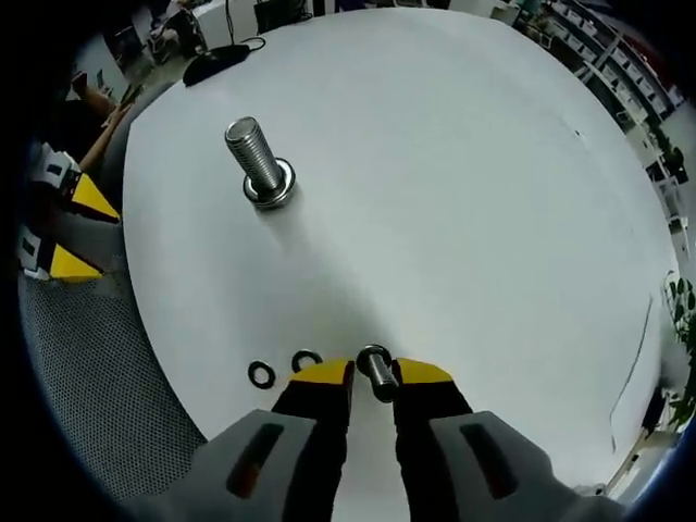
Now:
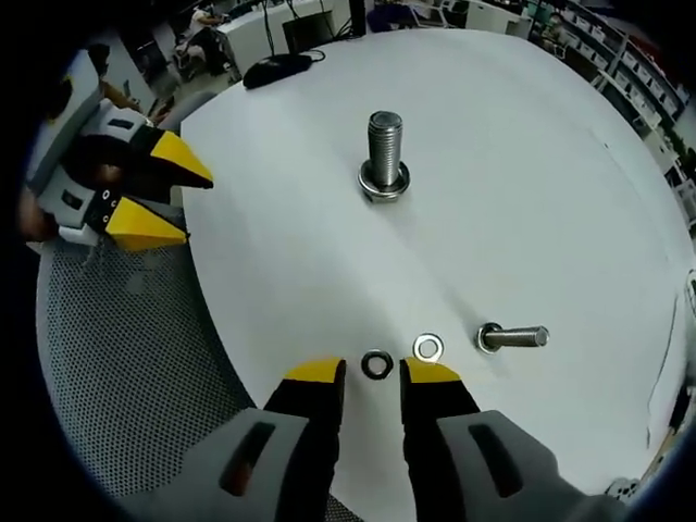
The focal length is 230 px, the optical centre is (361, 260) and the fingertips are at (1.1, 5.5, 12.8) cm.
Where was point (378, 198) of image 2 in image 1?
[261, 205]
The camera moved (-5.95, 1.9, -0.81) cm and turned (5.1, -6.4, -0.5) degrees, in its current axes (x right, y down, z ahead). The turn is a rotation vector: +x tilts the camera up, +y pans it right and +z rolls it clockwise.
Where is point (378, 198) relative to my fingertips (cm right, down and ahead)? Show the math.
Match in image 1: (261, 205)
Lens distortion: too large to triangulate
Depth by eye: about 16.1 cm
Right of the camera = (x - centre x) * depth / focal length = (378 - 361) * 16.1 / 230 = 1.2 cm
Down from the camera = (y - centre y) * depth / focal length = (198 - 260) * 16.1 / 230 = -4.3 cm
Offset = (right, down, depth) - fingertips = (1.2, -4.3, 16.1) - (1.1, 5.5, 12.8) = (0.1, -9.8, 3.3) cm
If I closed now, would that point be between the fingertips? no
